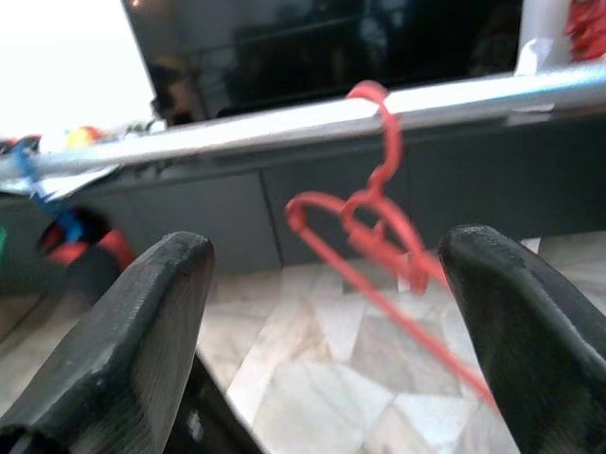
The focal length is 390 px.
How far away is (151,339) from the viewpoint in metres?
0.062

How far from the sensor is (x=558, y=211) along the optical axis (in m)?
0.974

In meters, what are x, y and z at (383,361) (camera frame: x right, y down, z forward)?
(0.206, 0.369, 1.041)

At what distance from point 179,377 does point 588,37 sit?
1271 mm

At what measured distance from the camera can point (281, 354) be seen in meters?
1.108

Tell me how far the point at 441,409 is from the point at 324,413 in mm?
283

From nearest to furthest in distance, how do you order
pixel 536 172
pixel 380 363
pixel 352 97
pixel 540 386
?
pixel 540 386 → pixel 352 97 → pixel 536 172 → pixel 380 363

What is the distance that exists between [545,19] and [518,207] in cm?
55.6

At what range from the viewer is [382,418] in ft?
3.012

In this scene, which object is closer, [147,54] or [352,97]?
[352,97]

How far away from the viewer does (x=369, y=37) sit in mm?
1025

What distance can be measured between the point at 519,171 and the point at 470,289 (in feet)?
3.190

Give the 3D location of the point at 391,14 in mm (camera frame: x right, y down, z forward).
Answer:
(219, -548, 992)

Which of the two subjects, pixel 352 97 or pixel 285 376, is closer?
pixel 352 97

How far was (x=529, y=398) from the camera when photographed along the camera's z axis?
6.7 centimetres

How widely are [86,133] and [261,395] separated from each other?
982 mm

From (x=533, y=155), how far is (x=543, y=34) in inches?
17.78

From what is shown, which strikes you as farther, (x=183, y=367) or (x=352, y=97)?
(x=352, y=97)

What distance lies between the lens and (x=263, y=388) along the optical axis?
40.36 inches

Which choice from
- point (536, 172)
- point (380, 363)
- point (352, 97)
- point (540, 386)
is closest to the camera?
point (540, 386)

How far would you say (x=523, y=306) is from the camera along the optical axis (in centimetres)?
6.8

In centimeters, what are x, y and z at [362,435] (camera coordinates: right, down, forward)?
(12.9, 48.8, 89.2)

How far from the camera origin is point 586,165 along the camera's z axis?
905 mm
